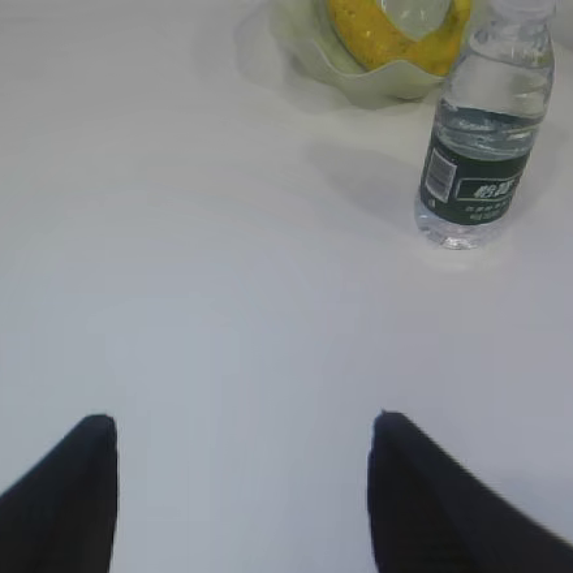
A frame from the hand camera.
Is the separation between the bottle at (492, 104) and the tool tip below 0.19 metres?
Nope
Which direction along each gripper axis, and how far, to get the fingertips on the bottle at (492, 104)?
0.138 metres to the right; 0.042 metres up; 0.261 metres forward
